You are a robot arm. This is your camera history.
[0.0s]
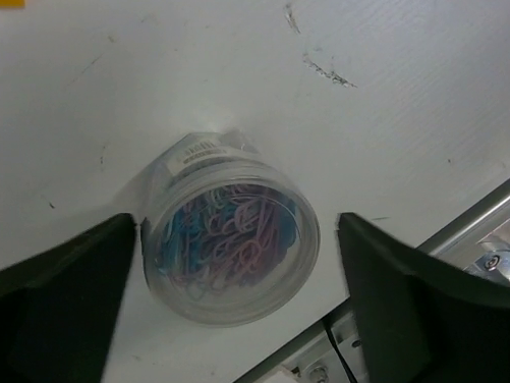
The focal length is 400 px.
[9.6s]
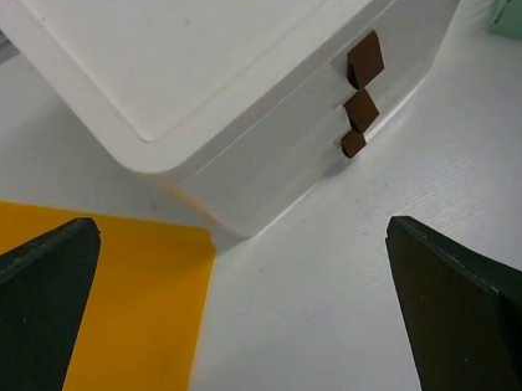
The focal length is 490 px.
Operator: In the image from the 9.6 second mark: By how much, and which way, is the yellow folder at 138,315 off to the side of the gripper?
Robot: Left by 105 millimeters
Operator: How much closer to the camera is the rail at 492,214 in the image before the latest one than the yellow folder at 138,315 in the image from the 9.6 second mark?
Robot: 221 millimeters
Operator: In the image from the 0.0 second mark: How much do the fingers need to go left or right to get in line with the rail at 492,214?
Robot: Right by 143 millimeters
